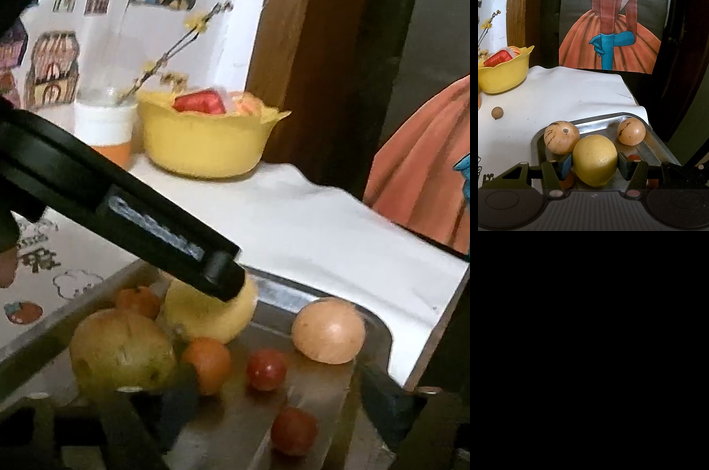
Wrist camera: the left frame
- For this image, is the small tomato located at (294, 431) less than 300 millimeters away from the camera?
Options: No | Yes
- Yes
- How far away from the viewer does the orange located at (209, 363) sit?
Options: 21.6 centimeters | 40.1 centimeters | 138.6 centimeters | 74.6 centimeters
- 21.6 centimeters
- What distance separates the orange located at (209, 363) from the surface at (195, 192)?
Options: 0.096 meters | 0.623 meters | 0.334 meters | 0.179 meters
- 0.334 meters
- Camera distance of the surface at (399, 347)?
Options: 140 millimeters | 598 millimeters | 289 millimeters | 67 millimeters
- 289 millimeters
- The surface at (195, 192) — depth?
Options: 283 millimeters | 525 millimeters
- 525 millimeters
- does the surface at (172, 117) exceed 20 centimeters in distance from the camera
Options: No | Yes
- Yes
